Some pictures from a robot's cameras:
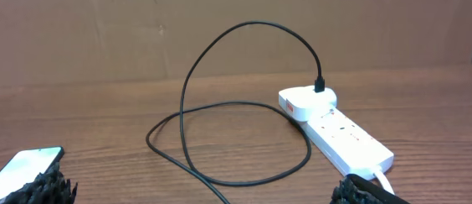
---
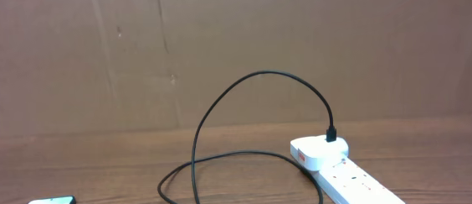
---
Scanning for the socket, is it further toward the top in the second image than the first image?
no
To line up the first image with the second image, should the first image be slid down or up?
down
